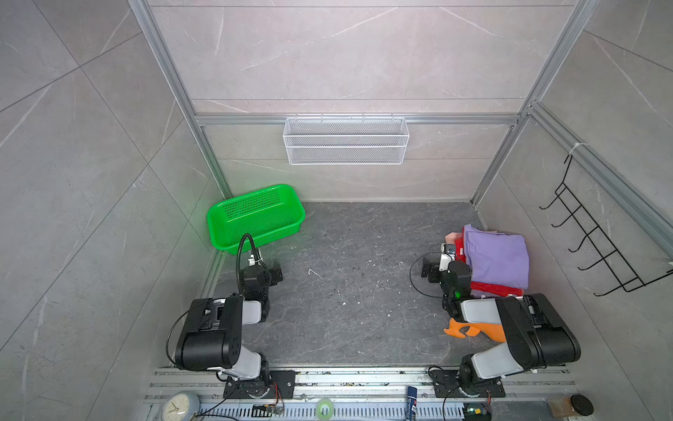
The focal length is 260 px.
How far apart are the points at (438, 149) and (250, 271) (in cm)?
85.4
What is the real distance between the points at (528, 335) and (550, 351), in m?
0.036
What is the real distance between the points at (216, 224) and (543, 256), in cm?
125.8
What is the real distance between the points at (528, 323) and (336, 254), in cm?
68.2
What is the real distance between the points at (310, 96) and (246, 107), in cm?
23.3
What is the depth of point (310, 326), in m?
0.860
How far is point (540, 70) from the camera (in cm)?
82.7
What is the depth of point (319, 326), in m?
0.861
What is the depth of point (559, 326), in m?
0.466
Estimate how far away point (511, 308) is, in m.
0.489
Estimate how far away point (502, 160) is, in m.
1.057
